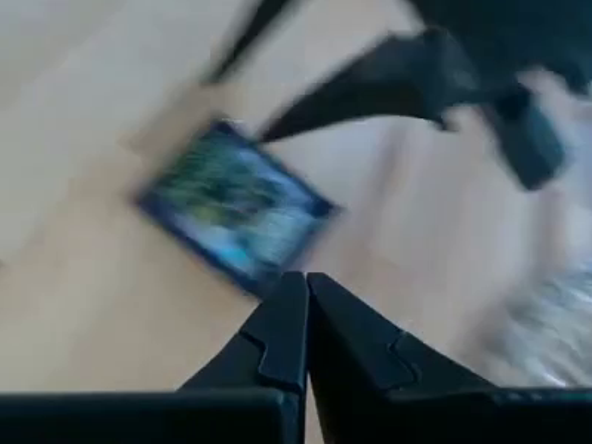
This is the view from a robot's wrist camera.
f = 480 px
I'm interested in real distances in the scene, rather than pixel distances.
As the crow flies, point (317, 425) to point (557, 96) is 0.301 m.
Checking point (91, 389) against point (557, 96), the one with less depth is point (91, 389).
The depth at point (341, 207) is 0.242 m.
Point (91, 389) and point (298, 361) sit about 0.130 m from each other.
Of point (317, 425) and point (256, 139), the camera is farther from point (256, 139).
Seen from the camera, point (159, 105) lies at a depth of 0.224 m.
